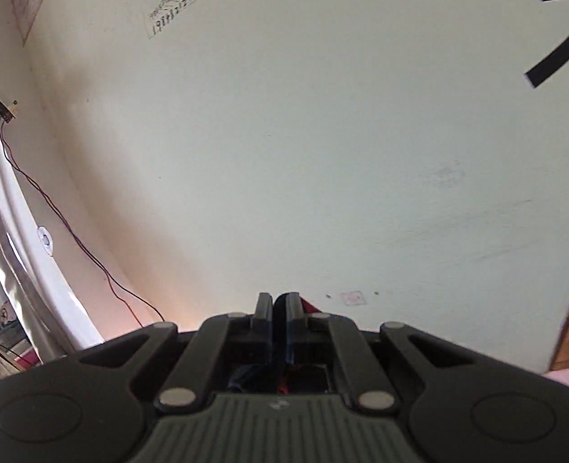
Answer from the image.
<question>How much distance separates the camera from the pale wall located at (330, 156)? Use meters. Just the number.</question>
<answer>0.361</answer>
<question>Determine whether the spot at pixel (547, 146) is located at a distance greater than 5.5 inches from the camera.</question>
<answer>yes</answer>
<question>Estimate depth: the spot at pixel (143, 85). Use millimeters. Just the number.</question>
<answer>439</answer>
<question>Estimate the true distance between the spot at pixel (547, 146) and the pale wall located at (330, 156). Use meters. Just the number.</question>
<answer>0.236</answer>
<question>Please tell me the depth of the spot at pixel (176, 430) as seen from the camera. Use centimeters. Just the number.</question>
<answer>4.7</answer>
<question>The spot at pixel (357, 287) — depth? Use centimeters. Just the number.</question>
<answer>42.8</answer>
